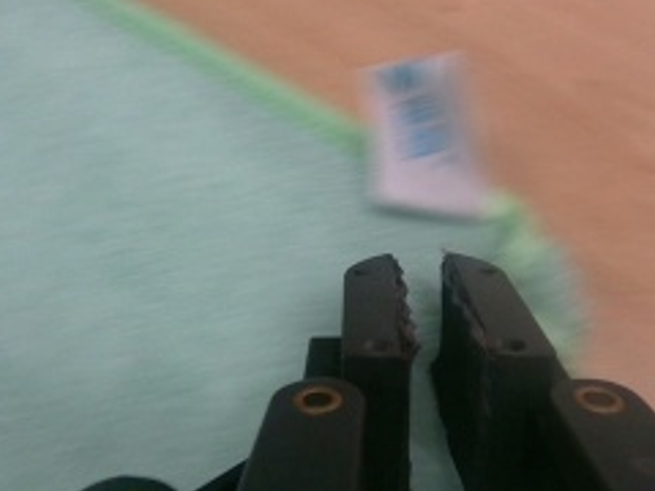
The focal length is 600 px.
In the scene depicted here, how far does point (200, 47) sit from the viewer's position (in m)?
0.155

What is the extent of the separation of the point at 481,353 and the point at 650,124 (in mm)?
93

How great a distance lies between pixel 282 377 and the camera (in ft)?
0.310

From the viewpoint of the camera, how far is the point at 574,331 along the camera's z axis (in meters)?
0.113

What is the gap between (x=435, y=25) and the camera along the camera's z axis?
0.502ft

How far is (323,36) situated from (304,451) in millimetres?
119

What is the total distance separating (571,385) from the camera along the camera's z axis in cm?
7.0

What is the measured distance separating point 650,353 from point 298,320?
2.73 inches

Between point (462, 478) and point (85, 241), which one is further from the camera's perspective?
point (85, 241)

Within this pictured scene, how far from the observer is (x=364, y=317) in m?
0.082

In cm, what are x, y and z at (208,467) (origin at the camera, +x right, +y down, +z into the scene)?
(-1.8, 3.3, 8.9)

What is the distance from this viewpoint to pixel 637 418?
6.3 cm

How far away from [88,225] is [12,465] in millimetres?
44

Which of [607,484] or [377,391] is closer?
[607,484]

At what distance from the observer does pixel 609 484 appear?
0.174 ft

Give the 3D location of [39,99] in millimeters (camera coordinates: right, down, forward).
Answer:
(-65, -33, 140)

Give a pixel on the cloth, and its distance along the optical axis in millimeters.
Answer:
(64, 216), 117 millimeters

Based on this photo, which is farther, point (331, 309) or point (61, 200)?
point (61, 200)
